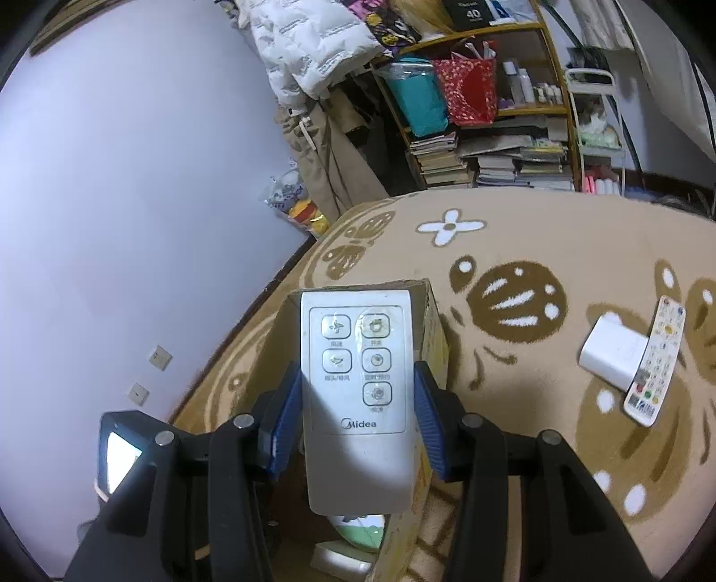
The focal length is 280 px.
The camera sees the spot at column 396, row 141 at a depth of 106 centimetres.
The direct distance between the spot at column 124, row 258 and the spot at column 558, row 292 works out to 126 centimetres.
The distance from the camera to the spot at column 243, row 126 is 102 centimetres.
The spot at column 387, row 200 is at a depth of 59 centimetres.
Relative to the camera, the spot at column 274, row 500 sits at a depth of 21 centimetres.
